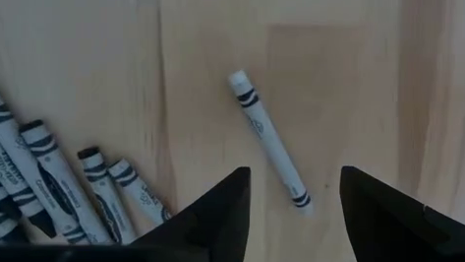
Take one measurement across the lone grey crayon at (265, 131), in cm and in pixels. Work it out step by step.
Real size ~ 8.0 cm
Edge pixels: (234, 72), (305, 207)
Size in pixels = sqrt((305 - 234)**2 + (207 - 72)**2) = 153 px
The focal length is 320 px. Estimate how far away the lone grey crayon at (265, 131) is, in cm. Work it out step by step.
Depth = focal length * real size / size in pixels = 320 * 8.0 / 153 = 16.7 cm
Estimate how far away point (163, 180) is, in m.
0.154
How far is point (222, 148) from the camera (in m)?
0.156
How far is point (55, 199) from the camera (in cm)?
13.8
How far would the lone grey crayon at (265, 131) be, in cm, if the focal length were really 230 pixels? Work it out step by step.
Depth = focal length * real size / size in pixels = 230 * 8.0 / 153 = 12.0 cm
